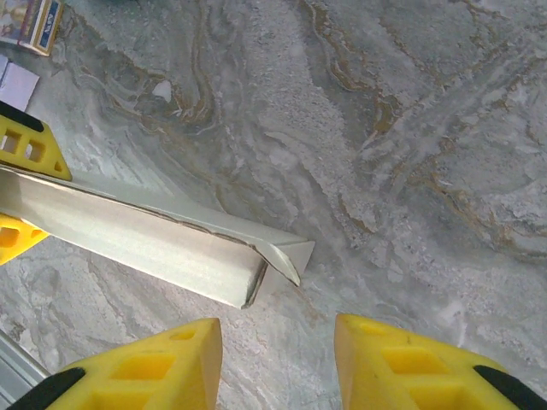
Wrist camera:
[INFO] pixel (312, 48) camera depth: 28 centimetres
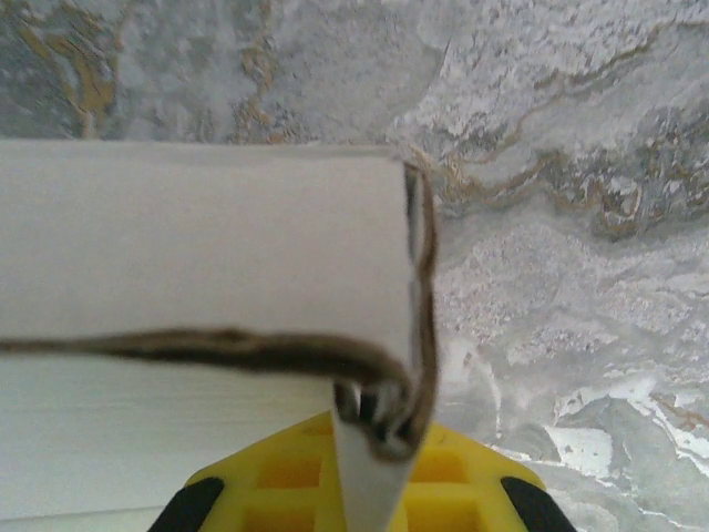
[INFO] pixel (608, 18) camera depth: 15 centimetres
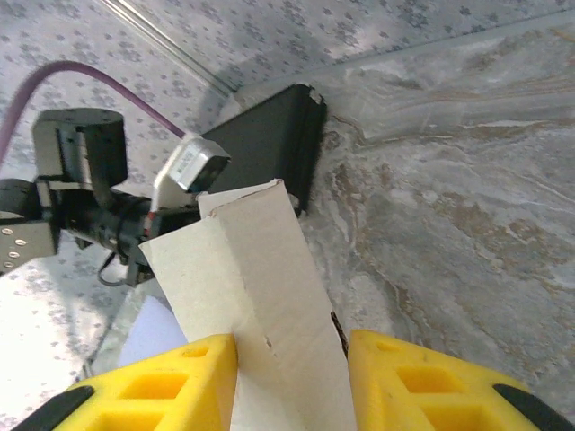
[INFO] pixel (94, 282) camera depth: 79 centimetres
